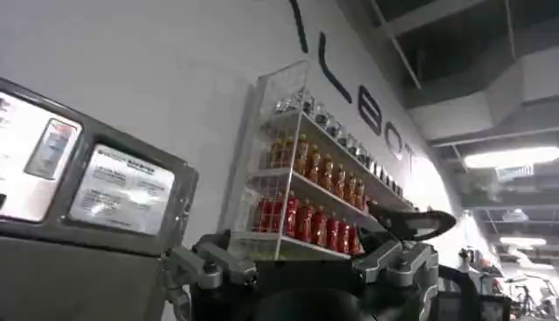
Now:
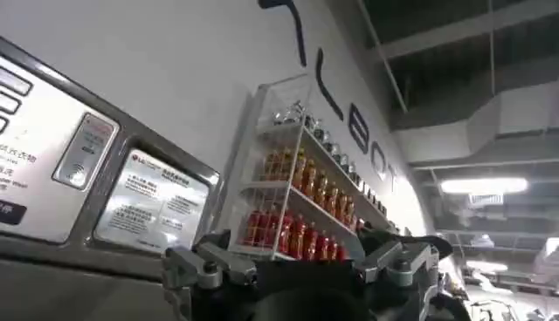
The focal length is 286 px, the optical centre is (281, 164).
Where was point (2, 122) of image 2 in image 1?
out of view
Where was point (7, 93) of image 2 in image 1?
out of view
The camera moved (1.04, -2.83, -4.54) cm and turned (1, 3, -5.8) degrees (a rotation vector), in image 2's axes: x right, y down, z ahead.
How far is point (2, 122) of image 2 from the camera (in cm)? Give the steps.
In image 1: out of view, so can't triangulate
Depth ≈ 19.8 cm
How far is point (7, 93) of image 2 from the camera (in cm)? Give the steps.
In image 1: out of view, so can't triangulate
Depth ≈ 20.2 cm
